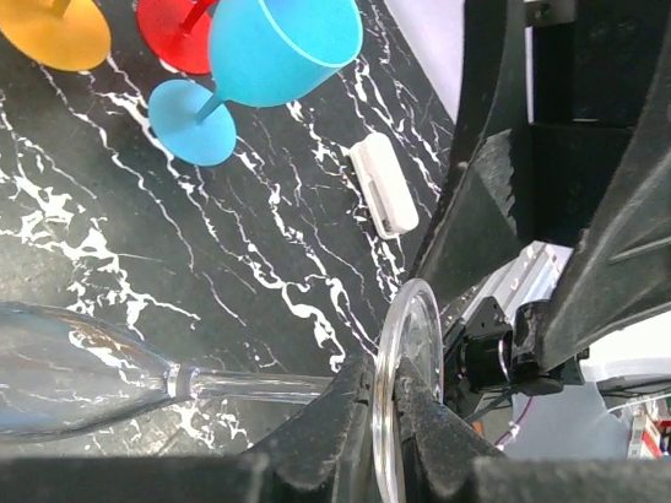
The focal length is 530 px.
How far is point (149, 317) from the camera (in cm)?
37.6
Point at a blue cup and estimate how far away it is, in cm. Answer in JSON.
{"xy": [282, 42], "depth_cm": 30.2}
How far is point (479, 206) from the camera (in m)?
0.190
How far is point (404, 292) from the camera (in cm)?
16.3
